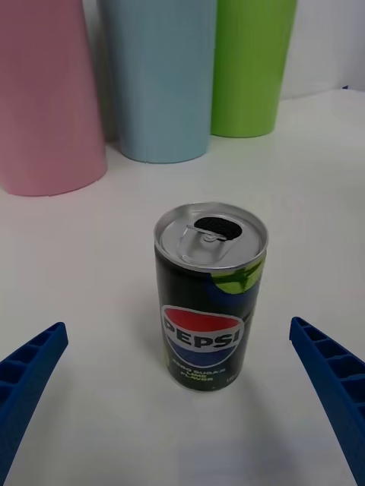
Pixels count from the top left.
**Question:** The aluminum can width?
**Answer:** 4.8 cm

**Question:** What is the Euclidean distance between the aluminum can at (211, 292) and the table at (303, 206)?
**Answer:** 26.2 cm

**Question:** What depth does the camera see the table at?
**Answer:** 34.5 cm

